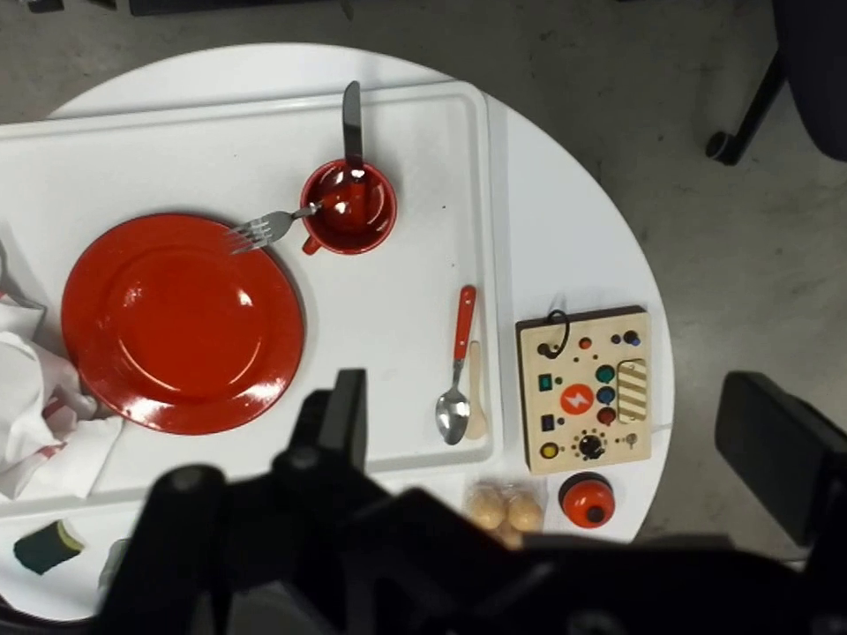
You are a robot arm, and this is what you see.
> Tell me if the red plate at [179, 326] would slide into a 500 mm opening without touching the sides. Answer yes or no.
Yes.
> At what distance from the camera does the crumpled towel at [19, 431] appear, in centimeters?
Roughly 66.4 cm.
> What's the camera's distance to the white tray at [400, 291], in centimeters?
Roughly 72.2 cm.
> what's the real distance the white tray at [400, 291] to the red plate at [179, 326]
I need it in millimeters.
Roughly 247 mm.
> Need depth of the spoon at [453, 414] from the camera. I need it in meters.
Roughly 0.758 m.
